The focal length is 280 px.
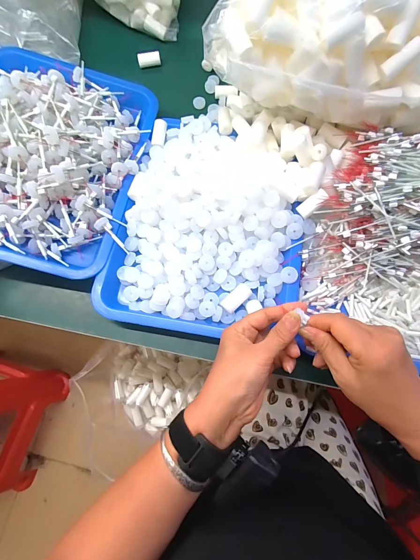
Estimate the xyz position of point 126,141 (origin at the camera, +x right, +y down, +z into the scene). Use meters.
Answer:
(-0.124, -0.206, 0.412)

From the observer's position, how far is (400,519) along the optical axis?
0.445m

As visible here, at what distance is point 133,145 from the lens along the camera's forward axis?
0.416m

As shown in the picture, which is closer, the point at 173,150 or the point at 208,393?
the point at 208,393

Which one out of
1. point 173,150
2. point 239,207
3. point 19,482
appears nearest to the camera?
point 239,207

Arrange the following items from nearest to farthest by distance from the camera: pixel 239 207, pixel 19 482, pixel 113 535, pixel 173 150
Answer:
1. pixel 113 535
2. pixel 239 207
3. pixel 173 150
4. pixel 19 482

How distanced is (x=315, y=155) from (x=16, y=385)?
3.517 ft

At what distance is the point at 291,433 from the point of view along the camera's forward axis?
0.436 m

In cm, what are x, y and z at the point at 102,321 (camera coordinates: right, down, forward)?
(-14.8, 5.7, 38.0)

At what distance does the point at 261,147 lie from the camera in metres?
0.388

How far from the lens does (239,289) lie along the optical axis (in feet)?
1.189

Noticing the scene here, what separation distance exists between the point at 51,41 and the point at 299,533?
813 mm

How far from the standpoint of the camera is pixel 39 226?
0.371 metres

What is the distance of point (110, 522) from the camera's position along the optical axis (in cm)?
23.8

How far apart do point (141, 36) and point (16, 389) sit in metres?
1.048

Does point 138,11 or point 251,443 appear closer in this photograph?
point 251,443

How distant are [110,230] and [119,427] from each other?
43.0 centimetres

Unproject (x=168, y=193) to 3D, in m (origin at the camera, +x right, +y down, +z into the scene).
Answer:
(-0.055, -0.115, 0.369)

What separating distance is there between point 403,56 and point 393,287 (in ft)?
0.850

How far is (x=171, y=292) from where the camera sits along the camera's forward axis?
356mm

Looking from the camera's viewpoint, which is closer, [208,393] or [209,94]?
[208,393]

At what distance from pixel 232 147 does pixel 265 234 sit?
145 mm

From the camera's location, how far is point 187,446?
24.9 cm
